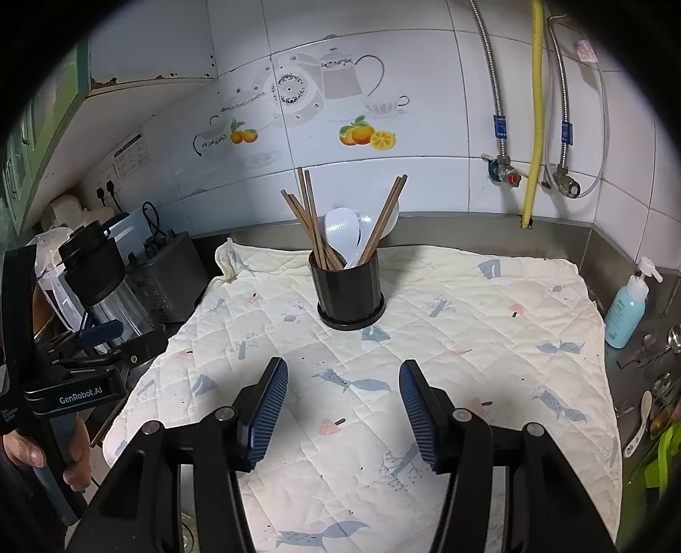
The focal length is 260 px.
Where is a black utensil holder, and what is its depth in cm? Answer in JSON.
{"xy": [351, 298], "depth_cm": 37.6}
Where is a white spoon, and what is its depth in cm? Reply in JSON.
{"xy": [341, 223], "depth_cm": 41.7}
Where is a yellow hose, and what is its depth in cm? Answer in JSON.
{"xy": [530, 198], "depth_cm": 37.5}
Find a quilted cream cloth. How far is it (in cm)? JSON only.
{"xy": [507, 334], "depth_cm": 33.8}
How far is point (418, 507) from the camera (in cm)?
18.6
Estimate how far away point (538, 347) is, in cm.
30.2
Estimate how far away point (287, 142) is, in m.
0.43
